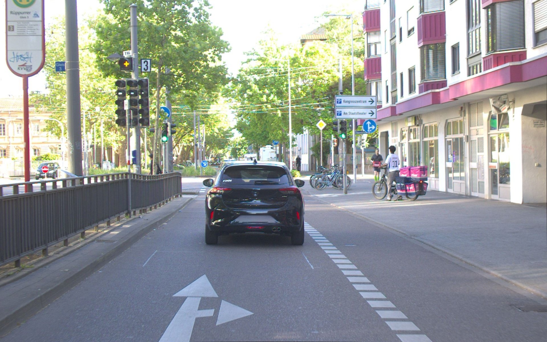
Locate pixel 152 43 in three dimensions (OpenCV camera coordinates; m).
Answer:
(-4.12, -4.25, 33.72)

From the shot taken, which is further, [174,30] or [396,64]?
[396,64]

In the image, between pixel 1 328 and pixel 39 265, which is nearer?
pixel 1 328

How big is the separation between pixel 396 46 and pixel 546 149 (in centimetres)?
2535

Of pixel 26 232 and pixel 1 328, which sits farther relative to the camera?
pixel 26 232

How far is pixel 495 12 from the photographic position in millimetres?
32537

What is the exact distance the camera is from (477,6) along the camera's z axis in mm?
35338

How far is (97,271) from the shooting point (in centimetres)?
1206

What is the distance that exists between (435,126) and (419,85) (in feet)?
14.5

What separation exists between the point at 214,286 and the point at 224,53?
78.9ft

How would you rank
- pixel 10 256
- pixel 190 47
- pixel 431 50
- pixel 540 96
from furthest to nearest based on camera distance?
pixel 431 50 > pixel 190 47 > pixel 540 96 > pixel 10 256

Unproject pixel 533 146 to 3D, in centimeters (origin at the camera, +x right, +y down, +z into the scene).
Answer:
(774, -62, 2885)

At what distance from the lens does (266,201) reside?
1589 centimetres

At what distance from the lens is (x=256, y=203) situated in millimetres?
15825

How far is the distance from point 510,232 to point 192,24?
722 inches

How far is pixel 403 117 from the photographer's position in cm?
4823

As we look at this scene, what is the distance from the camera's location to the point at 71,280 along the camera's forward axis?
10703 millimetres

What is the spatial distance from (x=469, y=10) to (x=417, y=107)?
18.5ft

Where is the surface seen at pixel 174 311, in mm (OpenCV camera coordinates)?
(-943, 1391, 9487)

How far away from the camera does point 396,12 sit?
175 ft

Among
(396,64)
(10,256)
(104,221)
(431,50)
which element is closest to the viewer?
(10,256)

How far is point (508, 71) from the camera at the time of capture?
26607 mm

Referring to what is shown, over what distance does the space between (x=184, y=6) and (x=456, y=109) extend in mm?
11915
